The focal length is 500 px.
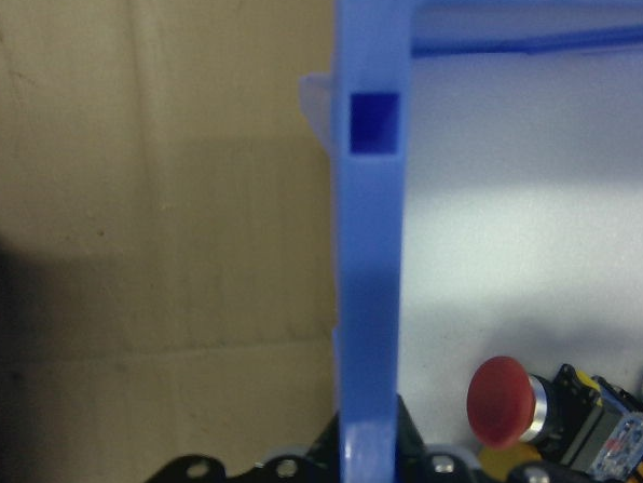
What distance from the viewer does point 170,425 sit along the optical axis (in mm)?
315

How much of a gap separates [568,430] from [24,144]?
0.307m

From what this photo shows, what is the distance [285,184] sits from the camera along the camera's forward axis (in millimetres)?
295

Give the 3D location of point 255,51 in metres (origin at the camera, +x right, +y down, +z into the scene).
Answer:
(-0.037, -0.106, 0.280)

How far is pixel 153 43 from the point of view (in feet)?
0.895

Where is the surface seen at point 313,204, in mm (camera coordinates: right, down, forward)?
(-5, -22, 300)

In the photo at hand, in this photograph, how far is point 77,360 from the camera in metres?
0.300

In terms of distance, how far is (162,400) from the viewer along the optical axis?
31.1cm

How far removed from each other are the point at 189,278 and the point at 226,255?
0.084ft

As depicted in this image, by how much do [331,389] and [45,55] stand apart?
0.832ft

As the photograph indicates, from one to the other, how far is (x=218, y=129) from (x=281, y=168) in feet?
0.135

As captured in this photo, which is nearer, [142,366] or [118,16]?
[118,16]

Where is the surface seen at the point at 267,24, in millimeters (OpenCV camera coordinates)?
(-30, -120, 278)

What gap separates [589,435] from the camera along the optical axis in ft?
0.687

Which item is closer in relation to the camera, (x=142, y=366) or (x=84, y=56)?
(x=84, y=56)

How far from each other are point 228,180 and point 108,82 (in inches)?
3.22

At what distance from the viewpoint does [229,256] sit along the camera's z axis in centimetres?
30.0

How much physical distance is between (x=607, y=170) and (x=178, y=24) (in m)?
0.230

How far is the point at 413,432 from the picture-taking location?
0.431 ft

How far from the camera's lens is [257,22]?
27.7cm
